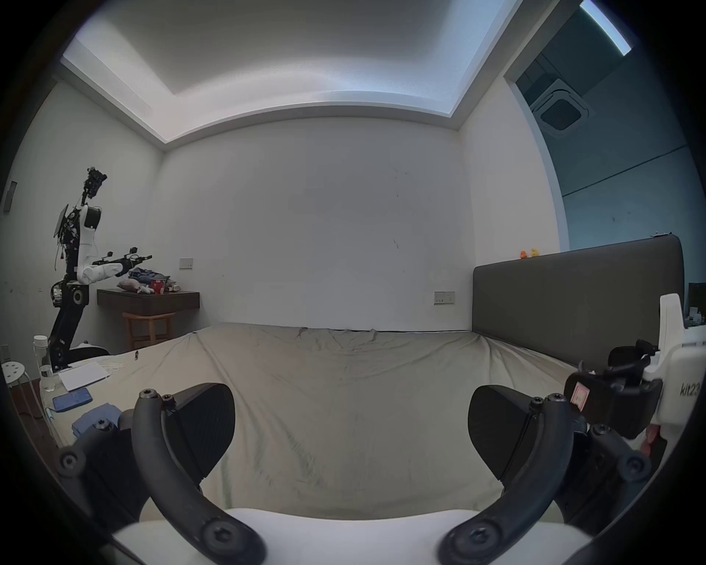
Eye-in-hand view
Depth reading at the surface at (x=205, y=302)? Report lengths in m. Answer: 1.46 meters or so.
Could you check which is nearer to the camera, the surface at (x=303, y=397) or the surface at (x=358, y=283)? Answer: The surface at (x=303, y=397) sits closer.
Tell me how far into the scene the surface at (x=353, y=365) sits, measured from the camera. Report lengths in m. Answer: I'd say 0.82 meters.
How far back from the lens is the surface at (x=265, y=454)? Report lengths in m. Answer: The camera is 0.29 meters from the surface at (x=265, y=454).
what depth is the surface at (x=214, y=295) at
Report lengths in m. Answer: Roughly 1.46 meters from the viewpoint.
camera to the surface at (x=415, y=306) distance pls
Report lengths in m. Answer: I'd estimate 1.48 meters.
